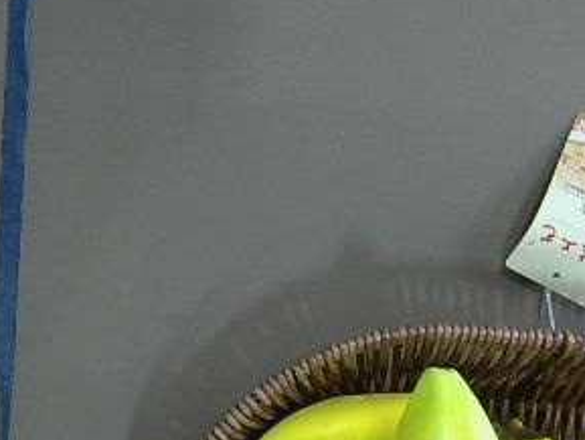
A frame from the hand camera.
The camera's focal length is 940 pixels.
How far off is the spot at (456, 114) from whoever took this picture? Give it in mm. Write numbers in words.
three hundred ninety-eight millimetres

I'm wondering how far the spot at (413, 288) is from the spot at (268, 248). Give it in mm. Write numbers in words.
sixty-four millimetres

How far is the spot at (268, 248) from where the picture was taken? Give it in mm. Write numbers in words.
three hundred eighty-eight millimetres

